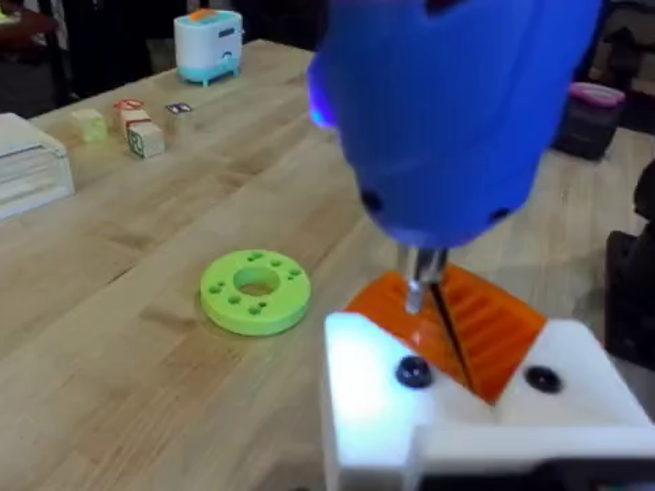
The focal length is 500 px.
How far away from the viewer does the spot at (411, 209) sit? Reply in plain English. -> Maybe 9.3 centimeters.
The spot at (3, 373) and the spot at (30, 169): which of them is farther from the lens? Reply in plain English. -> The spot at (30, 169), it's more distant.
Guess how far the spot at (116, 134) is from the lens. Reply in plain English. -> Looks like 62.4 centimeters.
Find the depth of the spot at (10, 70). Reply in plain English. -> 311.3 centimeters, roughly.
Please tell me whether the spot at (444, 161) or the spot at (75, 433) is farther from the camera. Reply in plain English. -> The spot at (75, 433), it's more distant.
I need the actual distance from the spot at (116, 134) to the spot at (3, 373), not the on-screen one. Reply in plain English. -> My estimate is 38.1 centimeters.
